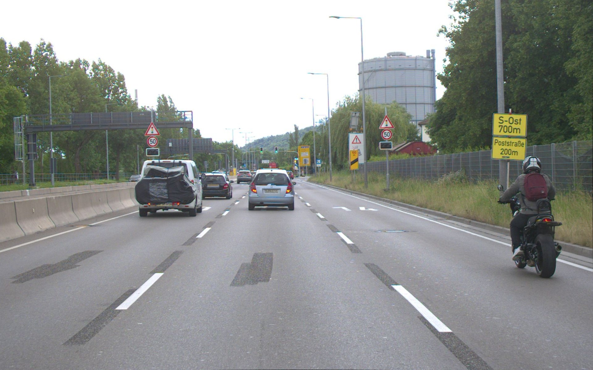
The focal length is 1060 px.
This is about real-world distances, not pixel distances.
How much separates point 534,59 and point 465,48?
25.8ft

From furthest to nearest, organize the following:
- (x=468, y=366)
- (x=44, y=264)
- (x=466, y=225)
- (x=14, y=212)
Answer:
(x=466, y=225), (x=14, y=212), (x=44, y=264), (x=468, y=366)

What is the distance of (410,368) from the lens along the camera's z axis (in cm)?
819

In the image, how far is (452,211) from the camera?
34.6 metres

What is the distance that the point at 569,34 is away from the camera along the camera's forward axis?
57.0 metres

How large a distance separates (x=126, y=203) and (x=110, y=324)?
30.0 meters

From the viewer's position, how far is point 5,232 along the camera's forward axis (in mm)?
21689

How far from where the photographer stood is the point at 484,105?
215 ft

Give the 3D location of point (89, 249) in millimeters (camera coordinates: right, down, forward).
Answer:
(-3908, 1297, 20169)

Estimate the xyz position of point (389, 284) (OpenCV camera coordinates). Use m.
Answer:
(1.28, 1.37, 14.22)

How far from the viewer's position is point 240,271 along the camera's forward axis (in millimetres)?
16065

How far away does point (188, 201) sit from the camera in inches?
1287

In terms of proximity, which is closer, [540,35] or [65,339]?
[65,339]

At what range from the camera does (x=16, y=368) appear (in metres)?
8.06

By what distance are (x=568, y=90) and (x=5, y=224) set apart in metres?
42.2

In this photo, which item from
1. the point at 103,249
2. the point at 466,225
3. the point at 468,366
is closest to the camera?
the point at 468,366

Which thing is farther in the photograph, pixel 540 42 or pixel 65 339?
pixel 540 42

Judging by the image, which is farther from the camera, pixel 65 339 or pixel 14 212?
pixel 14 212

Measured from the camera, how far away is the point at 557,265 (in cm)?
1377

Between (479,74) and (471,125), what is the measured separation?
4.53m

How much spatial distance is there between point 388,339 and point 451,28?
189 ft

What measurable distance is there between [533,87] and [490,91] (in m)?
4.44

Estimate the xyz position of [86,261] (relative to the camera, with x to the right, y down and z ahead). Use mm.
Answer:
(-3431, 1319, 17495)
